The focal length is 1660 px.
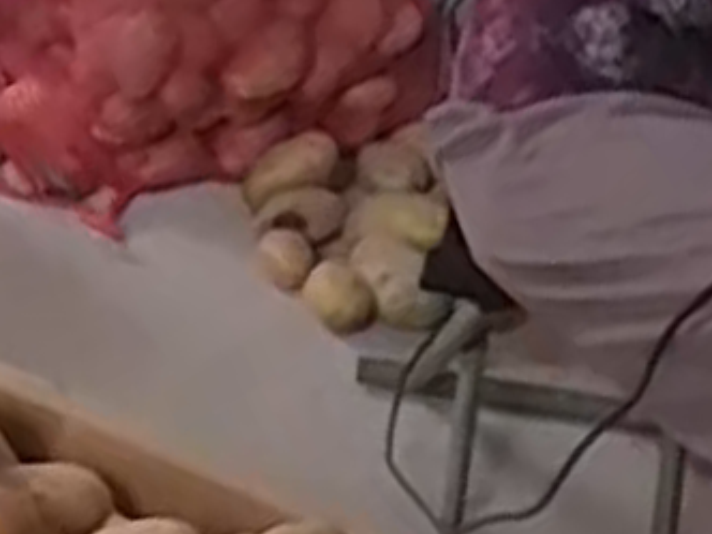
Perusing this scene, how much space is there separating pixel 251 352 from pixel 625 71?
596 mm

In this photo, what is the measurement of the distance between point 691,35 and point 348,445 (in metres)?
0.642

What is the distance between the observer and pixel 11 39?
63.17 inches

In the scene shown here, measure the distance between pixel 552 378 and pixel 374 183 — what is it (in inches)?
10.15

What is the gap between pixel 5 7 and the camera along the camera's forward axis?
1.654m

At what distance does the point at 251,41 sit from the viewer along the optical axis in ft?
4.966

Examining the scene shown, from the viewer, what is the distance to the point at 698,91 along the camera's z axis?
3.076 ft

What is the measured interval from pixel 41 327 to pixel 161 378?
118 mm

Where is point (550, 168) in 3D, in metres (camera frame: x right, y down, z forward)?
(0.112, -0.057, 0.970)

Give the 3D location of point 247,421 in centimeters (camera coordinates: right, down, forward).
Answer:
(-9.7, 13.8, 147.9)

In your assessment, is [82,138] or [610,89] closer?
[610,89]

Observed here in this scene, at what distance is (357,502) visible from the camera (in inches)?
58.29

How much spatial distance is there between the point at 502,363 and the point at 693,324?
26.52 inches

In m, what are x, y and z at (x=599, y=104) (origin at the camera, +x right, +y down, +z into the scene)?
(0.134, -0.090, 0.934)

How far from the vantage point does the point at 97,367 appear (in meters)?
1.458

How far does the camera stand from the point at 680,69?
93.8cm

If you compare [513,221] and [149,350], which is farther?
[149,350]

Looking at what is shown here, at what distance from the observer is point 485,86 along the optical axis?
1.020 metres

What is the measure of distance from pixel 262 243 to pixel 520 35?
1.725 feet

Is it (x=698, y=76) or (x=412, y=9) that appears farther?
(x=412, y=9)

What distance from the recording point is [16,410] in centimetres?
90.8
